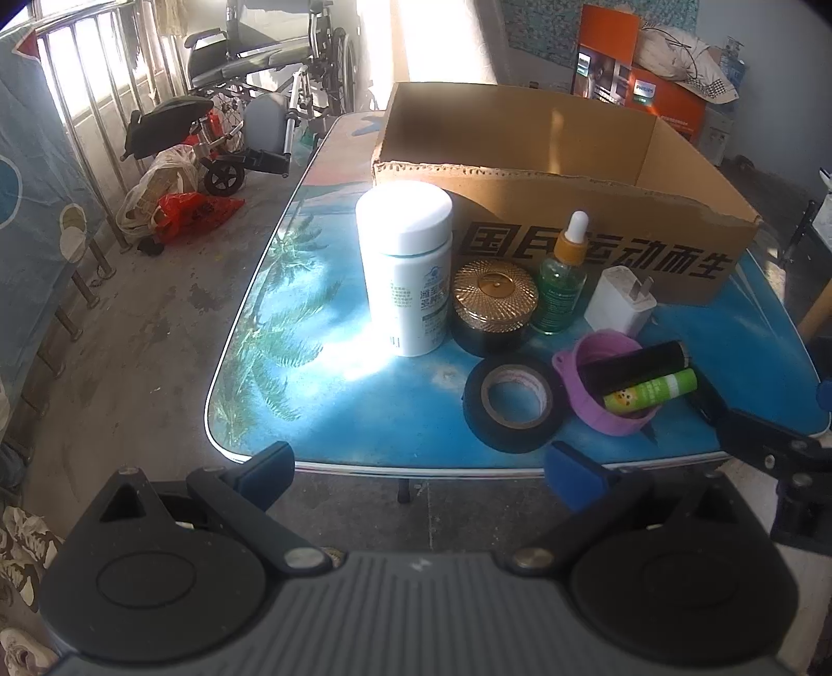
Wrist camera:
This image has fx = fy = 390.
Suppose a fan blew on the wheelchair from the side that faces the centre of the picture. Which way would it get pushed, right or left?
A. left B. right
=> A. left
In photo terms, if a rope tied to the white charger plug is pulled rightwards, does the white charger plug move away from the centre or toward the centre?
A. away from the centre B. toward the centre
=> A. away from the centre
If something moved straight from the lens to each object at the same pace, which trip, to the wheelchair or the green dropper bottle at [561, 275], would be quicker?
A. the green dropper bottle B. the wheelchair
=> A. the green dropper bottle
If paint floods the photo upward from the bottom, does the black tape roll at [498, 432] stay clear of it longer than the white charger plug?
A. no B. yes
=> A. no
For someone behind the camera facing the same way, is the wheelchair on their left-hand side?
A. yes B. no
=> A. yes
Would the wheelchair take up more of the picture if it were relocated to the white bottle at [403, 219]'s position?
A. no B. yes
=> B. yes
